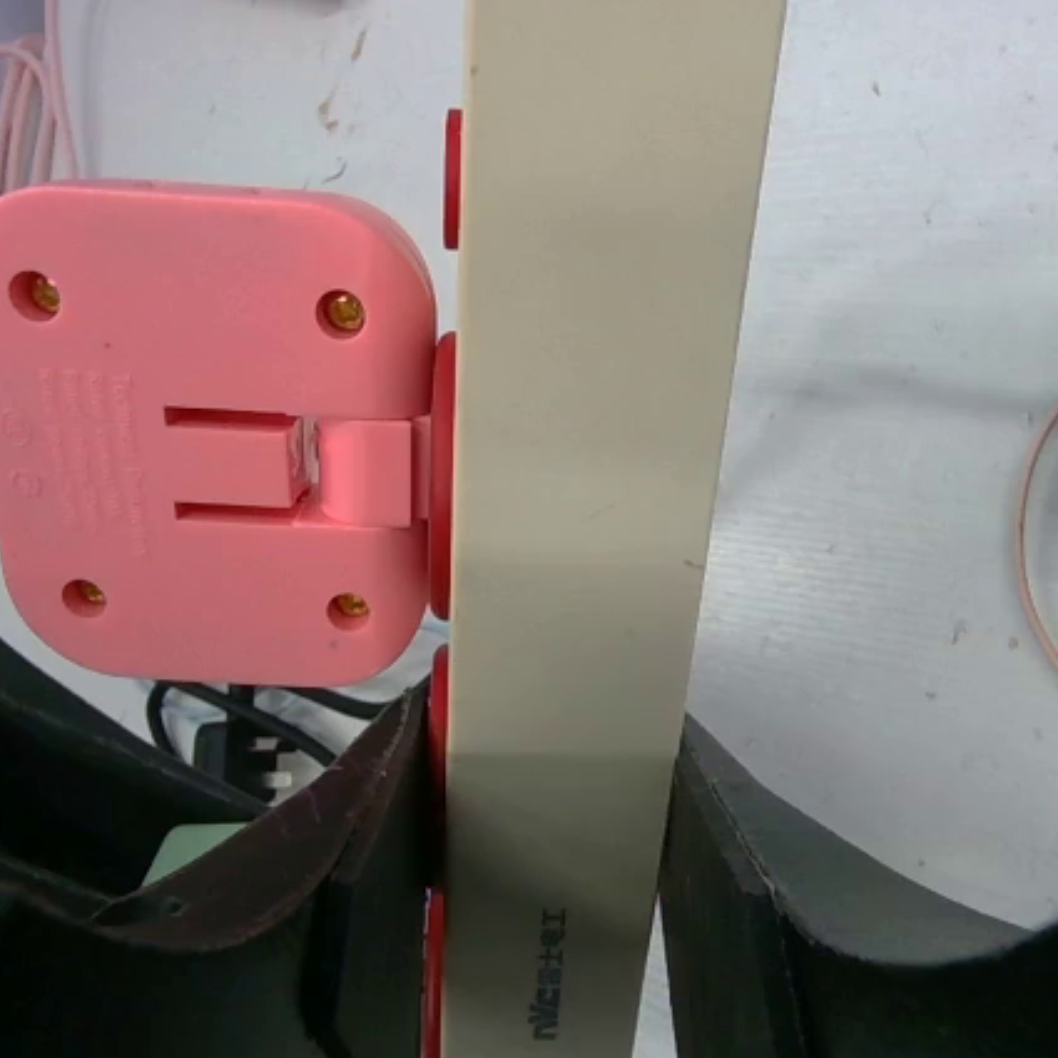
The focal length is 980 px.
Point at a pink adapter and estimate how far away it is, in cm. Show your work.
Position in the image: (205, 367)
Edges: (193, 678), (204, 188)
Size in pixels = √((204 − 193)² + (678 − 188)²) = 490 px
Actual size ≈ 6.4 cm
Distance = focal length × actual size / size in pixels = 980 × 6.4 / 490 = 12.8 cm
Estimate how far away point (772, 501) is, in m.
0.320
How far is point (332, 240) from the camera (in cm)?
11.2
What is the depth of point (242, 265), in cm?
11.2
